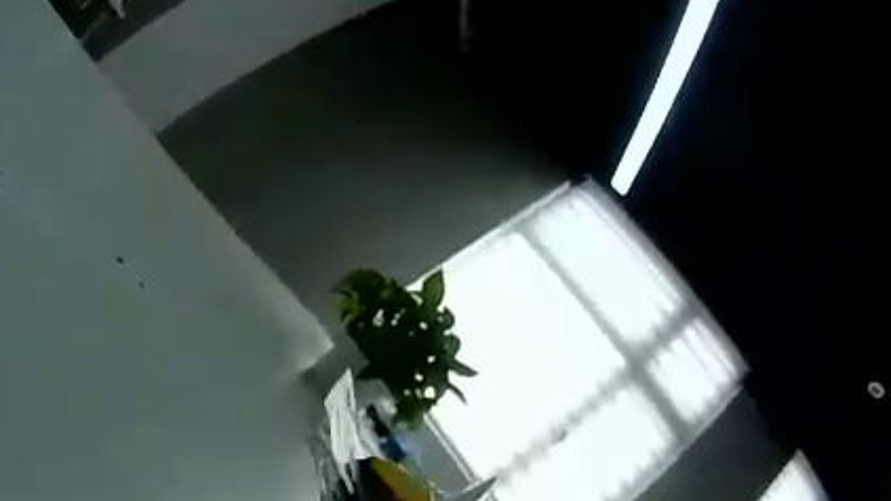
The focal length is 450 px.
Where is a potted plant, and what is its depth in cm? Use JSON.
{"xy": [399, 329], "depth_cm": 93.7}
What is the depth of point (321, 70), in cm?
297.6
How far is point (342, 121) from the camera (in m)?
2.824
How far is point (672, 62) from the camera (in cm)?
144.9
